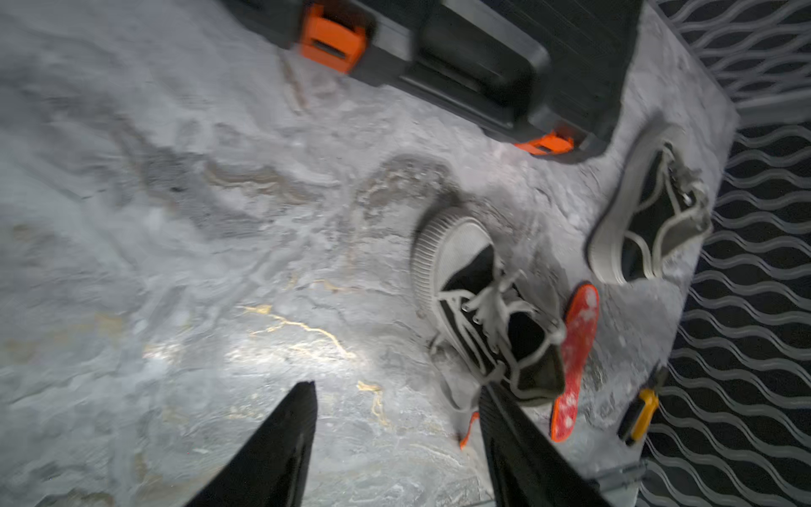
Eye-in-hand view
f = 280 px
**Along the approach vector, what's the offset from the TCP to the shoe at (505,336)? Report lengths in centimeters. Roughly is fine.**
13 cm.

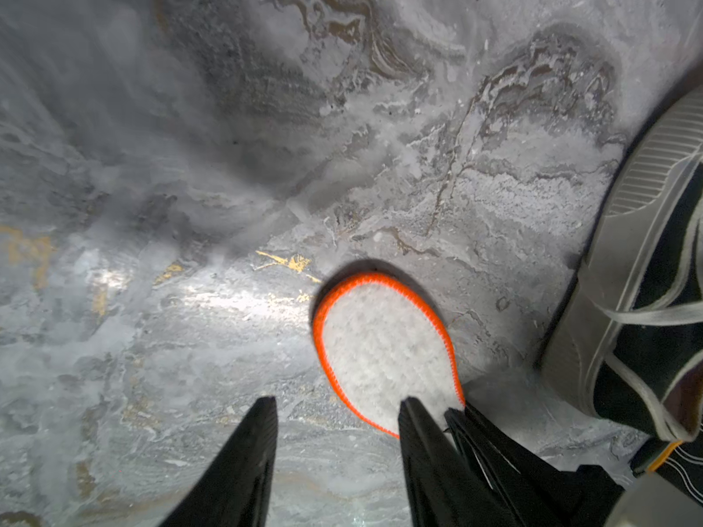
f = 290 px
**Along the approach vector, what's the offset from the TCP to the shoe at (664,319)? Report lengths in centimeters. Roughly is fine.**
8 cm.

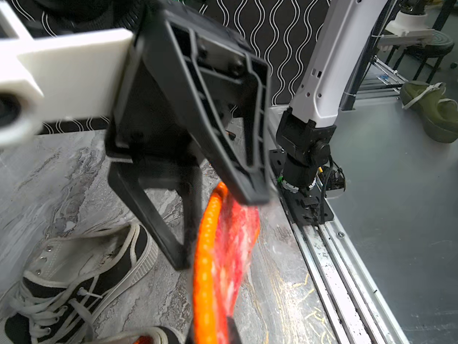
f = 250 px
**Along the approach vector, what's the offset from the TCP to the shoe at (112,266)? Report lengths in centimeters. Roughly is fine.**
18 cm.

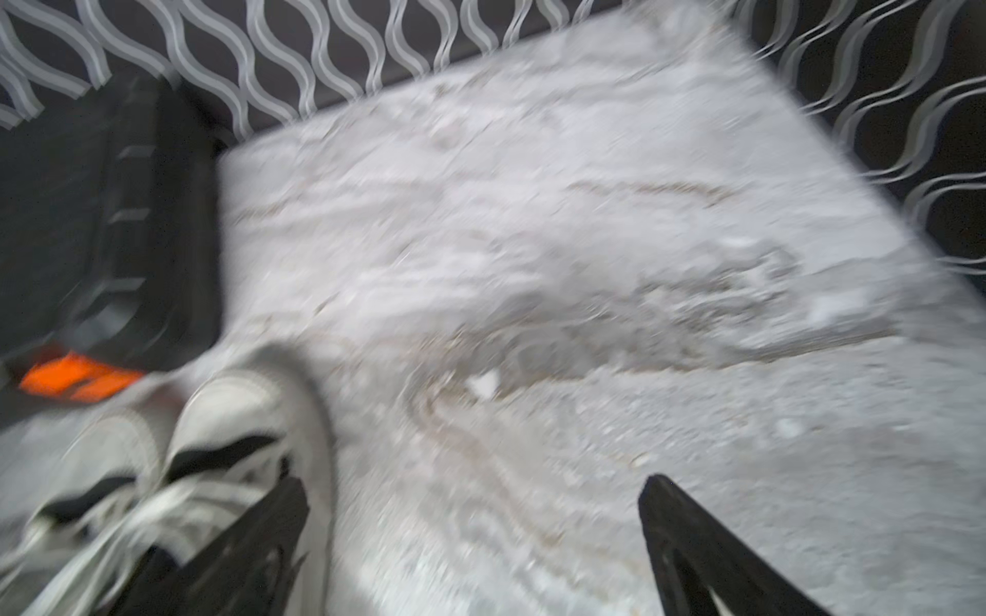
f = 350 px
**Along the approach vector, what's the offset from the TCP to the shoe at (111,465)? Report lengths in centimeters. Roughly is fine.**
9 cm.

